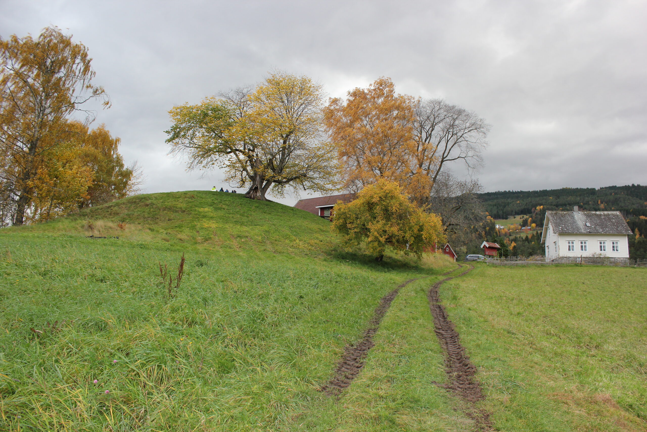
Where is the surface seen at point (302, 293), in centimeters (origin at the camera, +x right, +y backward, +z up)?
(-65, -999, -236)

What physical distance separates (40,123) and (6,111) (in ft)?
5.46

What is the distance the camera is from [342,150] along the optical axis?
30.9 m

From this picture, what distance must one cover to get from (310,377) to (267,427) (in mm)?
1333

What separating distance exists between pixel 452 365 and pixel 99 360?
19.3ft

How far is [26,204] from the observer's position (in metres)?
23.3

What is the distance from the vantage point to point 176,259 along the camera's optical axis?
1202 centimetres

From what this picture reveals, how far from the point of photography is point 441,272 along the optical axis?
80.9 feet

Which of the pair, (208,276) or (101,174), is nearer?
(208,276)

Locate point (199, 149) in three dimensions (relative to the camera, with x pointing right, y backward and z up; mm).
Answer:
(-10927, -28797, 5871)

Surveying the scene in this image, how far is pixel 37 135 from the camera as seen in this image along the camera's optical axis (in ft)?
70.3

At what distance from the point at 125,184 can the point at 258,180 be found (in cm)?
1796

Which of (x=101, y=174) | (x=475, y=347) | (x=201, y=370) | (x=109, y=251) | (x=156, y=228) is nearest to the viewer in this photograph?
(x=201, y=370)

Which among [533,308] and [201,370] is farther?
[533,308]

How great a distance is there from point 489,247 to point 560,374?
5918 cm

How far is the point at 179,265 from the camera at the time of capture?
32.1ft

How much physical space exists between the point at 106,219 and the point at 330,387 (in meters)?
22.9

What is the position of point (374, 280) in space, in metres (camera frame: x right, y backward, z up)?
(2.35, -15.12, -2.98)

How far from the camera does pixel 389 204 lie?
21625 mm

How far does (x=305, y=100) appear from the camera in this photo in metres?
31.0

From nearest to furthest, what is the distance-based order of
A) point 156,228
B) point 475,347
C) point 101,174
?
point 475,347 → point 156,228 → point 101,174

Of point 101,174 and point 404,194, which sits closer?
point 404,194

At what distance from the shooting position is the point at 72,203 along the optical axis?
27.0 metres
